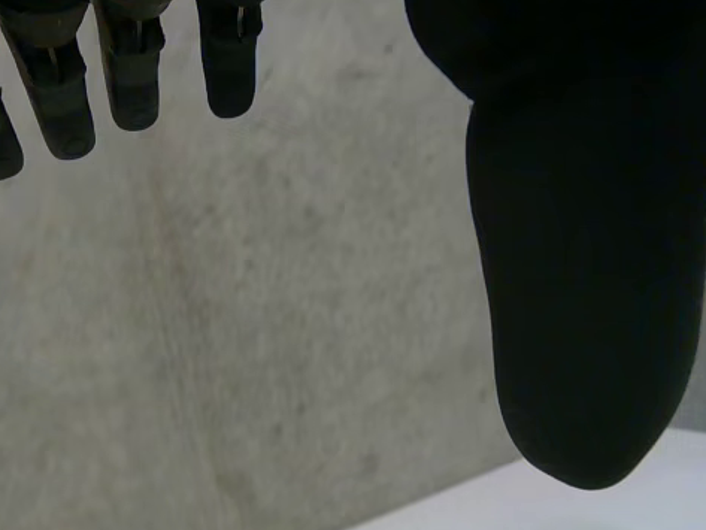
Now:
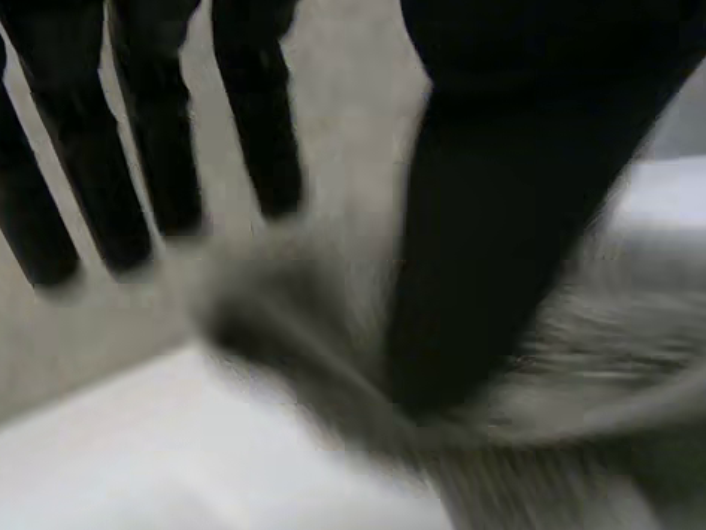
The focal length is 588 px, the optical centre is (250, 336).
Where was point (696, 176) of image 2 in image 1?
[699, 465]
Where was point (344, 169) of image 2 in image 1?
[365, 427]
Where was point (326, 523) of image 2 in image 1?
out of view
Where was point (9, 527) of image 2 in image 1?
out of view
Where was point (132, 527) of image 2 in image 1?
out of view
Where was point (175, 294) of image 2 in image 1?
out of view
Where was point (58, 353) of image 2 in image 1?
out of view
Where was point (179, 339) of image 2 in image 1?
out of view
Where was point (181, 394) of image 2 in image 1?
out of view
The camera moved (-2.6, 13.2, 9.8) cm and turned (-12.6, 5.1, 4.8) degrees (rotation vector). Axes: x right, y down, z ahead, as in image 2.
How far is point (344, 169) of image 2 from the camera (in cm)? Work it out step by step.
Match in image 1: (365, 427)
Lens distortion: small
With the camera's turn undone = (365, 427) rotated by (12.6, -5.1, -4.8) degrees = (312, 289)
Shift in y = 289 − 169 = 120 px
Pixels from centre = 289 − 336 = -47 px
Depth = (focal length × move down − pixels from centre × move ahead) ÷ shift = (588 × 13.2 − (-47) × 9.8) ÷ 120 = (7761.6 − (-460.6)) ÷ 120 = 8222.2 ÷ 120 = 68.5 cm
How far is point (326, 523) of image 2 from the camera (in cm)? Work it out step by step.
Match in image 1: out of view, so can't triangulate
Estimated depth ≈ 32.0 cm
